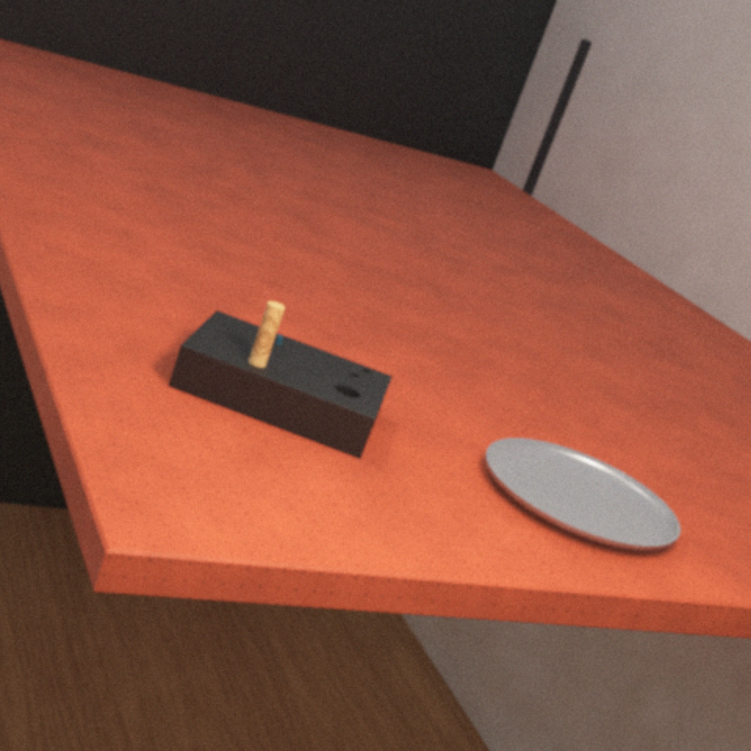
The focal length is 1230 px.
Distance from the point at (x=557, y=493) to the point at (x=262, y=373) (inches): 10.1
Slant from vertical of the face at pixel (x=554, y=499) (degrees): 90
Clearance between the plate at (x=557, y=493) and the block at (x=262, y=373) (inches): 3.6
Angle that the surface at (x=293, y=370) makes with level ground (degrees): 0
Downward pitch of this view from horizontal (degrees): 19
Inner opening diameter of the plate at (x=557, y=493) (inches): 6.2
